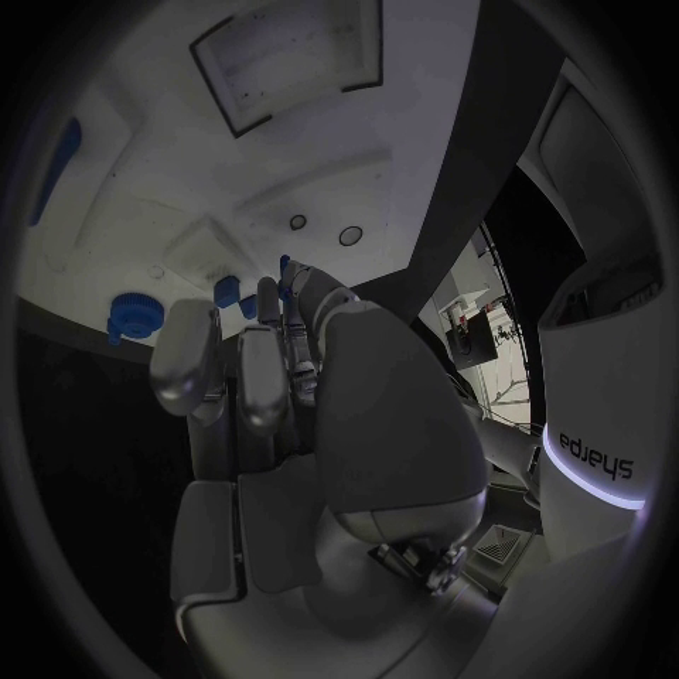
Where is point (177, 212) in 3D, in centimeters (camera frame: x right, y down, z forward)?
(-10.0, -6.4, 8.6)

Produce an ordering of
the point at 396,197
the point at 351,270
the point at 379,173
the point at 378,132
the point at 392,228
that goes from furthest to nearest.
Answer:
the point at 351,270 > the point at 392,228 > the point at 396,197 > the point at 379,173 > the point at 378,132

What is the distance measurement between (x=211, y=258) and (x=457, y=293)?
152.3 centimetres

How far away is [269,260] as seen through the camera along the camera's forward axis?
0.155 metres

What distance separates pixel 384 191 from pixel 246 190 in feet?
0.316

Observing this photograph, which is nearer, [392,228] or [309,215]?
[309,215]

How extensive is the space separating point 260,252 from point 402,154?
0.121m

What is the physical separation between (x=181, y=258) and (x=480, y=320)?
1.771m

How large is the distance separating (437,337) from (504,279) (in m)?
0.573

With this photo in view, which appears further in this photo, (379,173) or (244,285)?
(244,285)

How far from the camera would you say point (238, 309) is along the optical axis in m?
0.212

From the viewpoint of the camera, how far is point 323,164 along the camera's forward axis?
0.314 feet

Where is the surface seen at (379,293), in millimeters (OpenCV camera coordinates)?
(73, -60, 300)

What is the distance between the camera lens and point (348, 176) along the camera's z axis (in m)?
0.106

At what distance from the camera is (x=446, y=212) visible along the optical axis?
0.162 metres

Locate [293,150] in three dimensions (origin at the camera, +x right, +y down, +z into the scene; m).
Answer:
(-0.023, -0.085, 0.086)

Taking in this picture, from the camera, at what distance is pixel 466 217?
174mm

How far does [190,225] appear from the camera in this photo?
0.097 metres

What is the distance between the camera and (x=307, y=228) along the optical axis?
136 mm

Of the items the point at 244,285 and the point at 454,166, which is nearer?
the point at 454,166

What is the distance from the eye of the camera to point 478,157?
104mm

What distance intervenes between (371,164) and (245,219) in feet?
0.290

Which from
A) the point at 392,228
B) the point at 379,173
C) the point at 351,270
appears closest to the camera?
the point at 379,173
